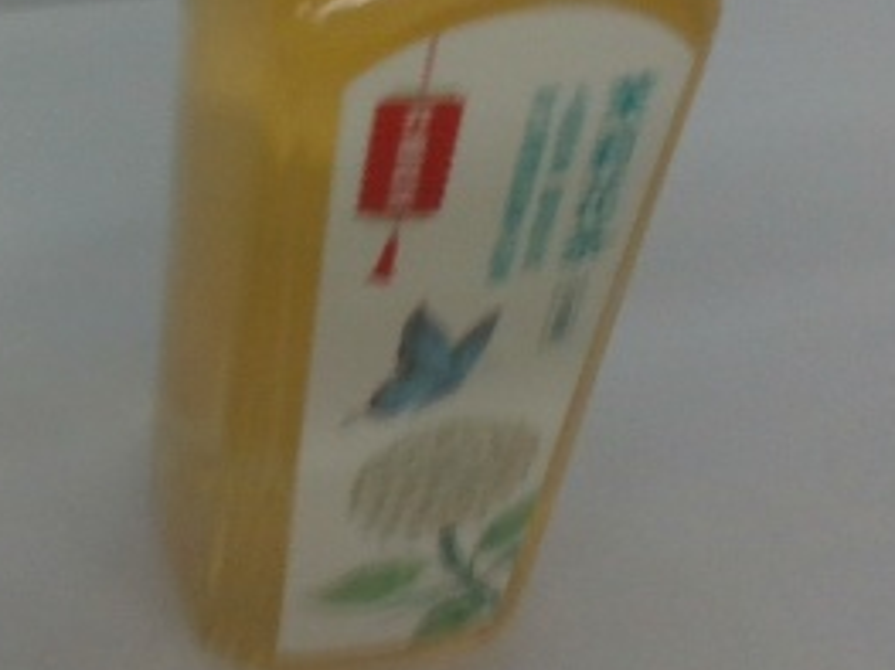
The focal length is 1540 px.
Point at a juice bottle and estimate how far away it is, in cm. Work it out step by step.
Pixel: (447, 212)
Edge pixels: (186, 100), (678, 133)
Size in the image = sqrt((678 - 186)^2 + (133 - 100)^2) = 493 px
Physical size: about 6.2 cm
Distance from the camera = focal length * physical size / size in the image = 1540 * 6.2 / 493 = 19.4 cm
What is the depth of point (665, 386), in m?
0.308
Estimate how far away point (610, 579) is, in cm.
27.3
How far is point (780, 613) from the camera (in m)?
0.269
